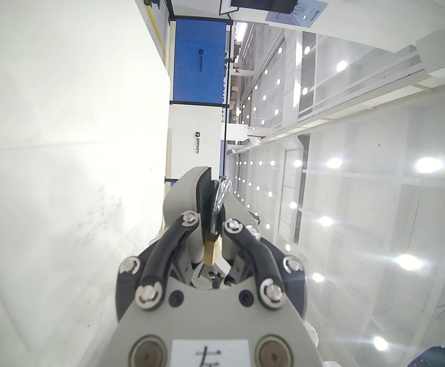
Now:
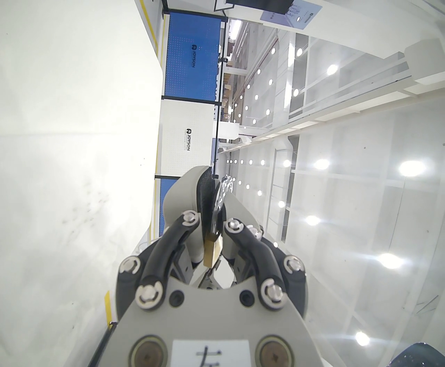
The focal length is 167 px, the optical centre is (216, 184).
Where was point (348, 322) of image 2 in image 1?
[365, 326]
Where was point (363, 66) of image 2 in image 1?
[374, 61]
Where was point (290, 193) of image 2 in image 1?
[302, 194]
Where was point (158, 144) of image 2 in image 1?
[168, 148]
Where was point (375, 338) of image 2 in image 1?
[393, 343]
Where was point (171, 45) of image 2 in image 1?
[178, 51]
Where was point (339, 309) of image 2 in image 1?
[356, 313]
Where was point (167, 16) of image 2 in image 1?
[174, 22]
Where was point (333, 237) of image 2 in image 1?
[348, 239]
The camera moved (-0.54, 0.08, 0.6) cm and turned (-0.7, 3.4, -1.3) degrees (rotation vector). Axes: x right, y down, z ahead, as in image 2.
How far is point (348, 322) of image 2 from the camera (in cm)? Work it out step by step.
Same point in image 1: (365, 326)
Lens distortion: too large to triangulate
Depth by eye ≈ 367.9 cm
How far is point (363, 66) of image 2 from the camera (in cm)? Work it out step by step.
Same point in image 1: (374, 61)
Lens distortion: too large to triangulate
Depth by eye ≈ 333.0 cm
